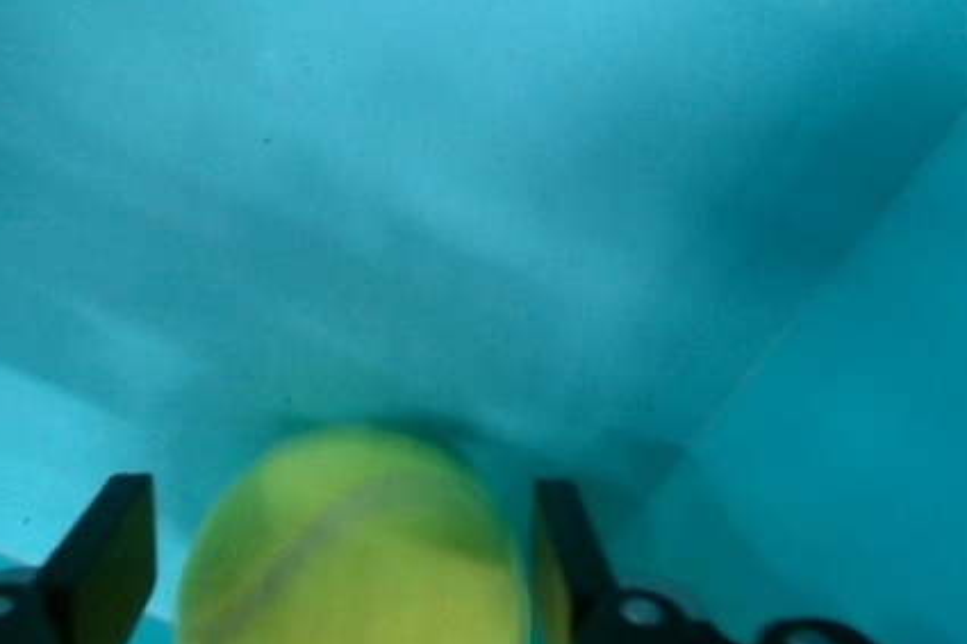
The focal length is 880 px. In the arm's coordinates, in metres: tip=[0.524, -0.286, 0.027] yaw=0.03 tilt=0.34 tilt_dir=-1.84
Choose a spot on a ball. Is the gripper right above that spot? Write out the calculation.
Ball: at (351, 592)
Where the gripper would land: (348, 514)
Error right in the image ≈ 0.002 m
Error up in the image ≈ -0.008 m
Image right, in the arm's axes = (cos(yaw), sin(yaw)) = (cos(0.03), sin(0.03)) = (1.000, 0.030)
Image up, in the arm's axes = (-sin(yaw), cos(yaw)) = (-0.030, 1.000)
Move = error right * image right + error up * image up = 0.002 * (1.000, 0.030) + (-0.008) * (-0.030, 1.000) = (0.002, -0.008) m
Goal = tip + move = (0.524, -0.286) + (0.002, -0.008) = (0.526, -0.294) m
Length of the move = sqrt(0.002^2 + (-0.008)^2) = 0.008 m
Lined up (within 0.02 m)? 0.008 < 0.02, so yes
